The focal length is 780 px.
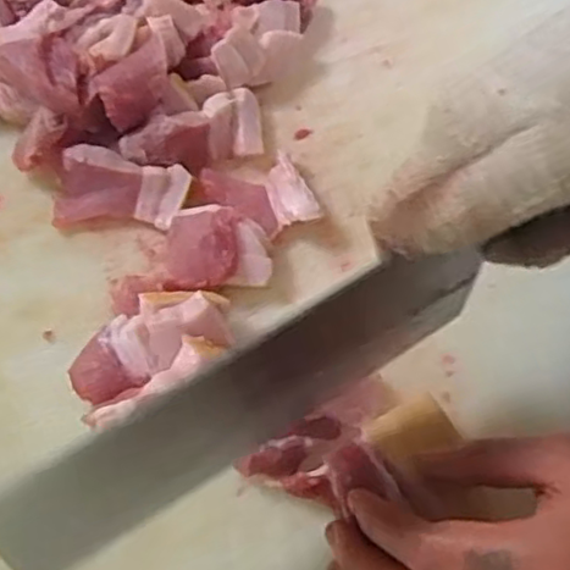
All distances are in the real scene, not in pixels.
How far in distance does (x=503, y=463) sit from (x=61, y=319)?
0.23m

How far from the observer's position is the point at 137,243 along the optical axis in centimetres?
43.2

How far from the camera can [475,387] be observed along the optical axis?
42.1 cm

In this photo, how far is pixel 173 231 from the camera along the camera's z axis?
0.42 meters

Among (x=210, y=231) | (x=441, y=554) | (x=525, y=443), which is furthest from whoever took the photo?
(x=210, y=231)

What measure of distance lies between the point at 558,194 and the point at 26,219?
0.29 m

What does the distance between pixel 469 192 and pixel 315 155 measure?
0.664 feet

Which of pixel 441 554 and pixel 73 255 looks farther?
pixel 73 255

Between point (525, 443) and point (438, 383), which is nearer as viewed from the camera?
point (525, 443)

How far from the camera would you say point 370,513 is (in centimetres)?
34.7

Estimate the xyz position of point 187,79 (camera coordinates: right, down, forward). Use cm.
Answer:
(-5.7, -12.0, 44.9)

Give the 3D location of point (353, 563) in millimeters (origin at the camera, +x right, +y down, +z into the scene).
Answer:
(29, 121, 349)

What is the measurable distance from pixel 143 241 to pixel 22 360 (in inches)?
3.64

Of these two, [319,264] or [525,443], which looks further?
[319,264]

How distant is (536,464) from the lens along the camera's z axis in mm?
349

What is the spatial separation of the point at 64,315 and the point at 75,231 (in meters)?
0.05

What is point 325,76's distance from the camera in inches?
18.90

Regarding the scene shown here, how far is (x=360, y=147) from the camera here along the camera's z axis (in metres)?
0.47

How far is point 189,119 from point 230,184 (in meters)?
0.04

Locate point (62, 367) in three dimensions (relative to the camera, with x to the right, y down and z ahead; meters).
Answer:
(-0.116, 0.044, 0.401)

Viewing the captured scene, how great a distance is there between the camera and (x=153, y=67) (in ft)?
1.38

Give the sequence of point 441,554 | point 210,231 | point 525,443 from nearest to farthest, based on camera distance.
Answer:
point 441,554 → point 525,443 → point 210,231

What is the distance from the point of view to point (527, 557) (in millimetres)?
313
